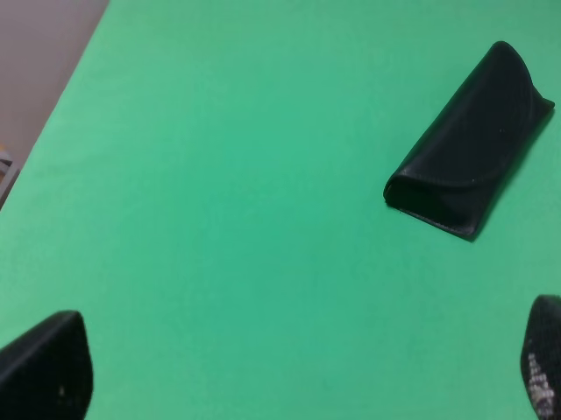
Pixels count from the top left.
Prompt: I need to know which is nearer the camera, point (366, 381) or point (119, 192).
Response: point (366, 381)

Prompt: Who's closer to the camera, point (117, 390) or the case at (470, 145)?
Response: point (117, 390)

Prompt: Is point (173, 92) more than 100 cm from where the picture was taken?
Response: no

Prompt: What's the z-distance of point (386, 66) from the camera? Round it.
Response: 51 cm

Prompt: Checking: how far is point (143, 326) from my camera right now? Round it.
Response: 37 cm

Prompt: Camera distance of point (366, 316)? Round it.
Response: 37 cm

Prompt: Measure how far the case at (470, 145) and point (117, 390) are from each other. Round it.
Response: 31 cm

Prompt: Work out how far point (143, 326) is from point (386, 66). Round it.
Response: 33 cm

